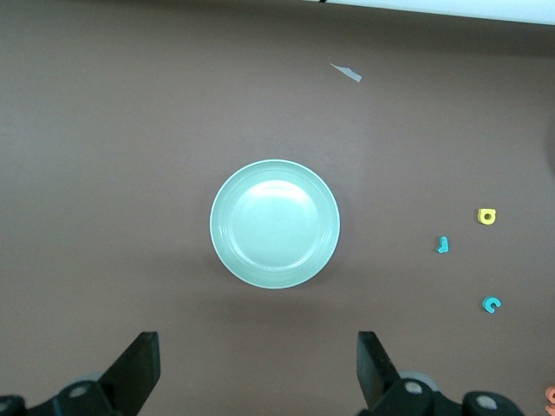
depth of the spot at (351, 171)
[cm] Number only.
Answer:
53.5
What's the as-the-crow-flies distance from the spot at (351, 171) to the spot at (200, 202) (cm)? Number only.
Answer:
24.5
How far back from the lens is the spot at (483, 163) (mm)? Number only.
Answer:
533
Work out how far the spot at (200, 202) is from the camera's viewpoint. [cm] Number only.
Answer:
53.6
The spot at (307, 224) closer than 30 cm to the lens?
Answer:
nope
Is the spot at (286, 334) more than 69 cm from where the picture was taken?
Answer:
nope
